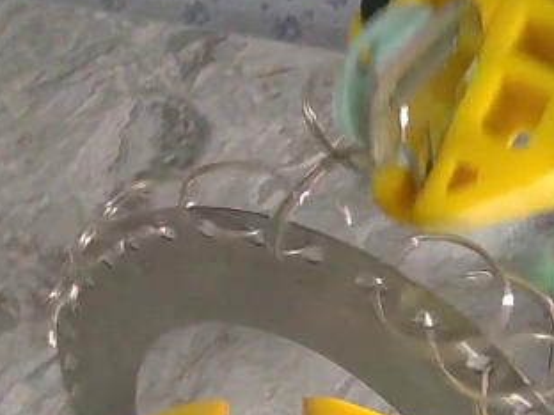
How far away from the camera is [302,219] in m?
0.519

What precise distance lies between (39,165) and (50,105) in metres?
0.090

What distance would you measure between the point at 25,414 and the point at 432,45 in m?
0.370

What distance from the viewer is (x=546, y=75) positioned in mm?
114

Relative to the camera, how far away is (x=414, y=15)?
0.097 m

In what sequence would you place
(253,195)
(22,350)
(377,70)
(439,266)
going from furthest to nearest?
(253,195)
(439,266)
(22,350)
(377,70)

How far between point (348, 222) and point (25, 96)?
0.336 meters

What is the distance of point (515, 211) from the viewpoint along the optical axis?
12.8 centimetres

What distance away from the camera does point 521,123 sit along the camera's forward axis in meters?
0.124

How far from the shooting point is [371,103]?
0.096 metres

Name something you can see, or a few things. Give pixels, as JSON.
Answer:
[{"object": "clear curved holder", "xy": [263, 284]}]

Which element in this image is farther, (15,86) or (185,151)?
(15,86)

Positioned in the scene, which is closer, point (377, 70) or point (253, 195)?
point (377, 70)

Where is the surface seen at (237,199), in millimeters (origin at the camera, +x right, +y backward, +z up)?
(-31, -537, 7)

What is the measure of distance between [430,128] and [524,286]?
0.360 metres

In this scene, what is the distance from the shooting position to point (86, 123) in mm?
610

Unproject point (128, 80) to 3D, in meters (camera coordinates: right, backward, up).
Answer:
(-0.143, -0.663, 0.123)

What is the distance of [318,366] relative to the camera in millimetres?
423
